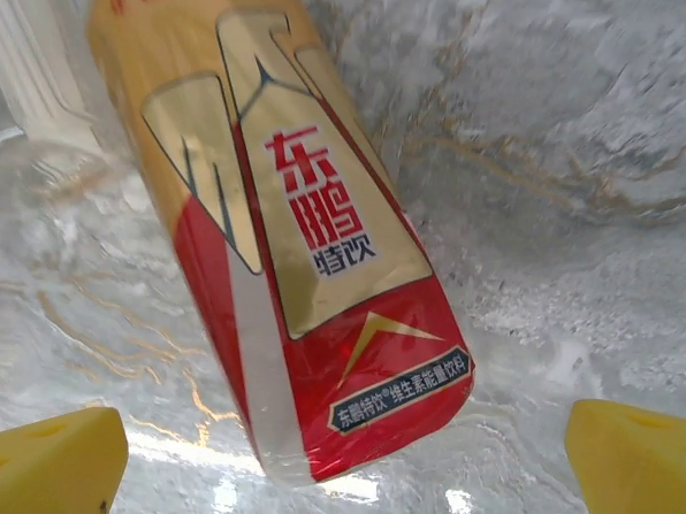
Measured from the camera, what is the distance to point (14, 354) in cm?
17.9

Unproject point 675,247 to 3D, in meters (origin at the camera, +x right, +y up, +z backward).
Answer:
(0.121, 0.003, -0.163)

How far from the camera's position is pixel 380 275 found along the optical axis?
0.359ft

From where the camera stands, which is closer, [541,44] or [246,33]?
[246,33]

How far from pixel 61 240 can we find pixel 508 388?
0.18 meters

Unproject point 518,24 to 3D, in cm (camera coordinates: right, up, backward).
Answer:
(6.5, 8.6, -16.5)

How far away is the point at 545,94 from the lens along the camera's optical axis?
0.540ft

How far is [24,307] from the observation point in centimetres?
17.8

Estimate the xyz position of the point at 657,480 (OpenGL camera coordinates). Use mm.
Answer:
(48, -34, -68)

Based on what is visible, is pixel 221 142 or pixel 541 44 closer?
pixel 221 142

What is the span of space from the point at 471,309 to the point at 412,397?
0.07m

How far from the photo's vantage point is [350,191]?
11.0 centimetres

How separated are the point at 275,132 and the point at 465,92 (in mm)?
91

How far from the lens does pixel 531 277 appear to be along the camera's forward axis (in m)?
0.17

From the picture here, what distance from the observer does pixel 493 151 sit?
0.546ft

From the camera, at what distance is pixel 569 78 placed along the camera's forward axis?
0.538 ft

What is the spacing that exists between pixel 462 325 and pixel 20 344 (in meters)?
0.17

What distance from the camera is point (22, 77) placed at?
177 mm

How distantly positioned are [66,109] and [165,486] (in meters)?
0.15

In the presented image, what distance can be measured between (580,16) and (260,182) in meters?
0.14

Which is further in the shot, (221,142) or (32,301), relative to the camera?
(32,301)
